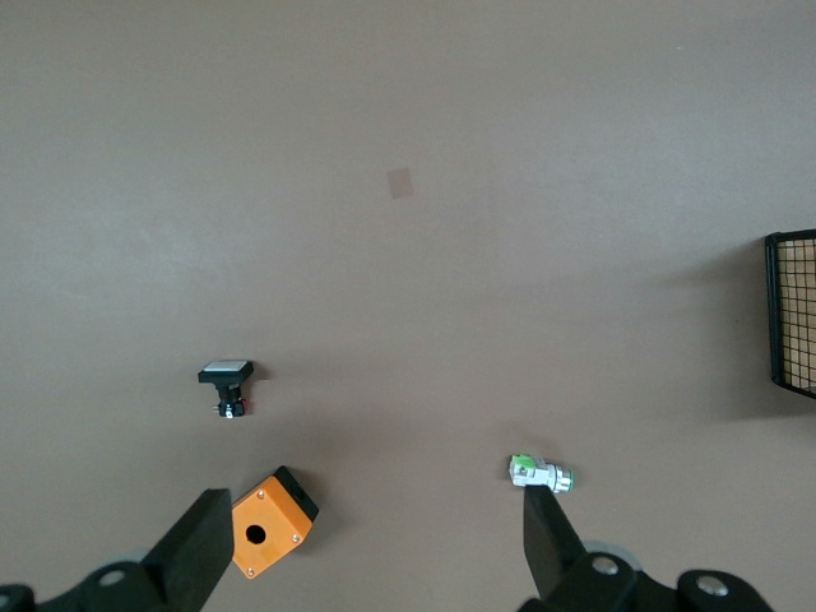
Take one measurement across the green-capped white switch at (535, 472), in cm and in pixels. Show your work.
Real size: about 6.6 cm
Endpoints: (509, 468), (572, 479)
Size in pixels = sqrt((572 - 509)^2 + (479 - 468)^2) = 64 px
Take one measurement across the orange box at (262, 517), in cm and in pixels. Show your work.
Real size: about 7.4 cm
Endpoints: (245, 495), (289, 552)
Size in pixels = sqrt((289 - 245)^2 + (552 - 495)^2) = 72 px
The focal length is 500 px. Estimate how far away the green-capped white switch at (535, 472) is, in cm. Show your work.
Distance = focal length * real size / size in pixels = 500 * 6.6 / 64 = 51.6 cm
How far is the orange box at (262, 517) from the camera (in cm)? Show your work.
Distance = focal length * real size / size in pixels = 500 * 7.4 / 72 = 51.4 cm
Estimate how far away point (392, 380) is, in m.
0.546
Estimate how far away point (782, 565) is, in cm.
53.2
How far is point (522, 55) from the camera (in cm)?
49.8
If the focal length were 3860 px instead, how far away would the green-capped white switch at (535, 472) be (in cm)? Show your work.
Distance = focal length * real size / size in pixels = 3860 * 6.6 / 64 = 398.1 cm
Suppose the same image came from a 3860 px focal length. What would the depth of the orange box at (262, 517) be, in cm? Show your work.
Distance = focal length * real size / size in pixels = 3860 * 7.4 / 72 = 396.7 cm
